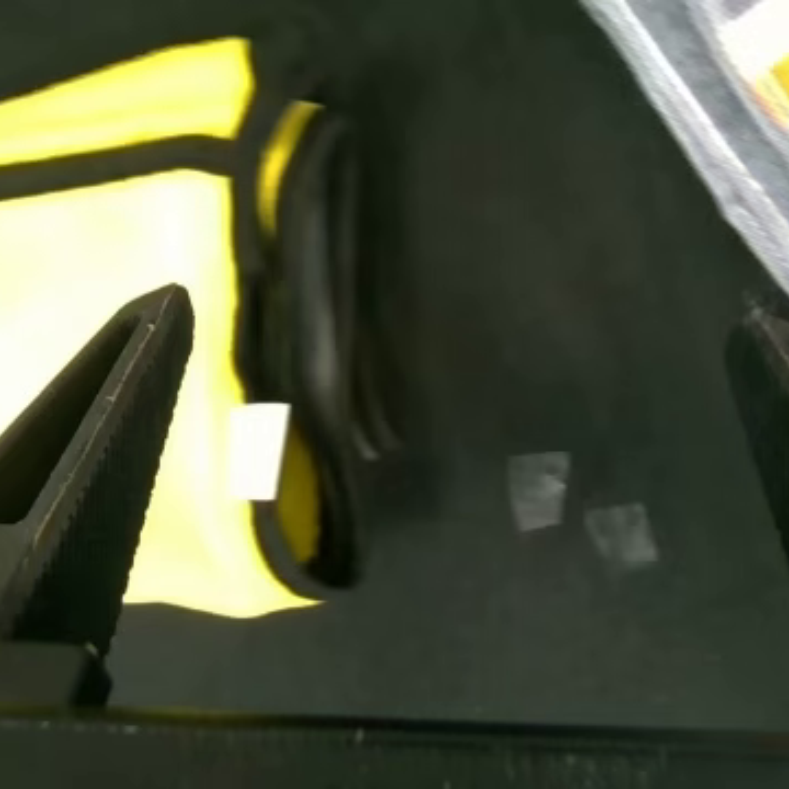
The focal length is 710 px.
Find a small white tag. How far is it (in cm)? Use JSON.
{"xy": [257, 430], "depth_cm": 17.3}
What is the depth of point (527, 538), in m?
0.253
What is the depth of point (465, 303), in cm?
23.7
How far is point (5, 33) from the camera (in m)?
0.220
